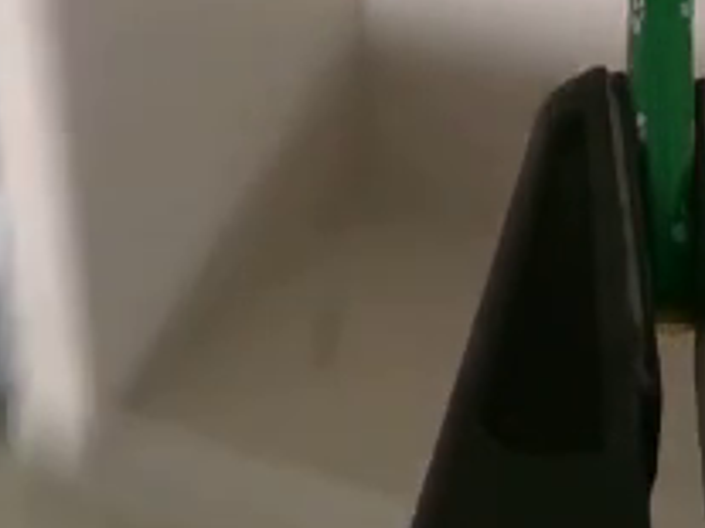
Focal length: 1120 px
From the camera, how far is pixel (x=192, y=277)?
27.7 centimetres
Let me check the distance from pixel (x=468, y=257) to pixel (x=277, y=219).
5.3 centimetres
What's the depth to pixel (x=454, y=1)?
30.5 centimetres
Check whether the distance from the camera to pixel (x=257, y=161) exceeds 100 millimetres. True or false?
true
